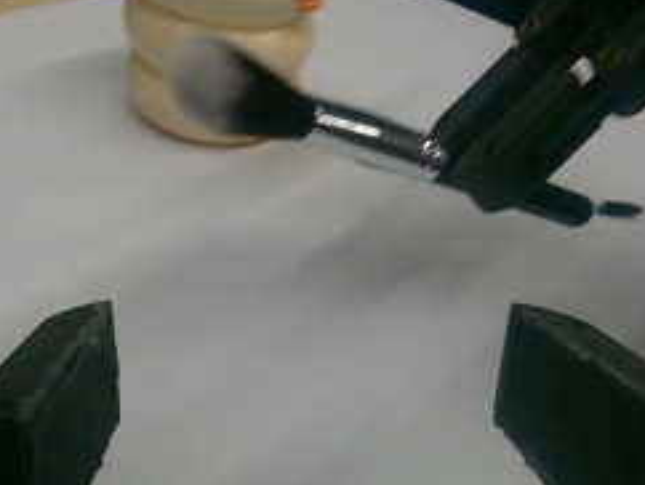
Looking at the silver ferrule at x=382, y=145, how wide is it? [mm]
13 mm.
